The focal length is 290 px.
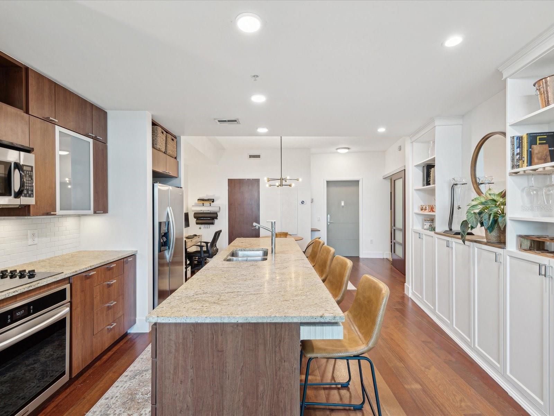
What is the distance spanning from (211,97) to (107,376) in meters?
2.58

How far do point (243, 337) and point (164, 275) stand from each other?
2.57 meters

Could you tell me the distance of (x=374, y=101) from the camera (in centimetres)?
298

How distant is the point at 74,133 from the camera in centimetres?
270

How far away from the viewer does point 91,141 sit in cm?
295

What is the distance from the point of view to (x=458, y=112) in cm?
336

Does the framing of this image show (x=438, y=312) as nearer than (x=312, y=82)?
No

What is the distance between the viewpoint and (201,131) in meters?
4.12

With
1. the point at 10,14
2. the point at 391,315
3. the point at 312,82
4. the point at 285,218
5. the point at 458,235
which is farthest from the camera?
the point at 285,218

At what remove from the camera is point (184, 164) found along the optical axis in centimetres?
674

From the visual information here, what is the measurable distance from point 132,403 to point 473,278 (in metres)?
2.91

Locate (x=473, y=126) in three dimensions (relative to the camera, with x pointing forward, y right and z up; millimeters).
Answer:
(3285, 2207, 918)

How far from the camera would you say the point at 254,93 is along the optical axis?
9.02ft

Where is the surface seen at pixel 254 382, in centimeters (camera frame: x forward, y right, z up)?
(136, -11, -81)

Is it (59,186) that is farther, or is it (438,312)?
(438,312)

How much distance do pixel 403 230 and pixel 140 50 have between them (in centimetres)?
550

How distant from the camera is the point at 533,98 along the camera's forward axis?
220 cm

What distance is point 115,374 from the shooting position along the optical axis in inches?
94.3

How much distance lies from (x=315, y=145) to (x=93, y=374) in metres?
5.55

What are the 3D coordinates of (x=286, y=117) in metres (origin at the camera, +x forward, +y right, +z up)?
(3.49, 0.11, 1.07)

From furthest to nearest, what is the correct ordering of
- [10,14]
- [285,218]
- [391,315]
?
1. [285,218]
2. [391,315]
3. [10,14]

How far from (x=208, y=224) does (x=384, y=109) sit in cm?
491

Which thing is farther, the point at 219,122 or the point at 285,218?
the point at 285,218
